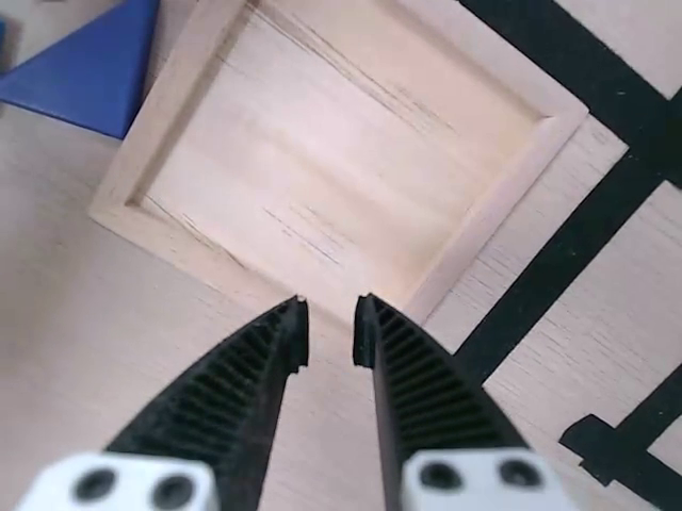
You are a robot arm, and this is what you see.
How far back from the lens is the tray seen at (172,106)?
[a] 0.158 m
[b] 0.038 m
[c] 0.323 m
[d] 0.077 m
[a]
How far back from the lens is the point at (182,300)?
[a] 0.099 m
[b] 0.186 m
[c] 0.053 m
[b]
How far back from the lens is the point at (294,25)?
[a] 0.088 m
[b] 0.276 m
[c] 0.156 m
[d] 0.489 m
[c]
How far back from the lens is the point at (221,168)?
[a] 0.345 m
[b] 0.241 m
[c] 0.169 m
[c]
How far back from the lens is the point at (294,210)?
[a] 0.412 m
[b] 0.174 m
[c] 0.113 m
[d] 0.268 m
[b]
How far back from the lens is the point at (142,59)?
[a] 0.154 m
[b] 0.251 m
[a]
